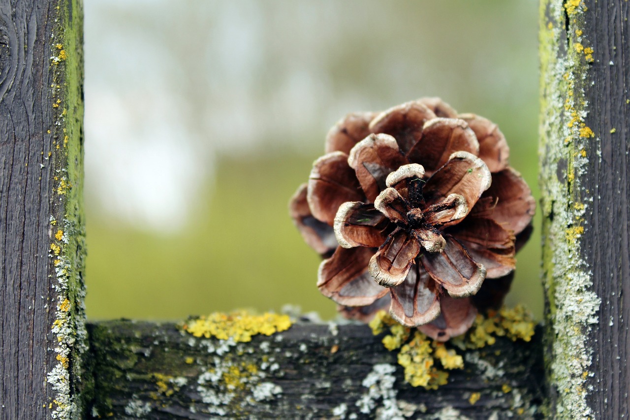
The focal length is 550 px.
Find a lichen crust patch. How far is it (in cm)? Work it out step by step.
Position in the image: (442, 354)
Opposite edges: (388, 349), (534, 325)
Apparent span = √((534 − 388)² + (349 − 325)²) = 148 px
True span ≈ 4.0 cm
Distance from the camera = focal length × true span / apparent span = 550 × 4.0 / 148 = 14.9 cm
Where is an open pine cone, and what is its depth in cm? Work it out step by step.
Position in the image: (414, 215)
Opposite edges: (342, 120), (486, 307)
Apparent span = √((486 − 342)² + (307 − 120)²) = 236 px
True span ≈ 6.1 cm
Distance from the camera = focal length × true span / apparent span = 550 × 6.1 / 236 = 14.2 cm
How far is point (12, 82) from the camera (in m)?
0.137
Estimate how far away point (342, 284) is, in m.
0.144
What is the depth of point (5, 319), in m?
0.133
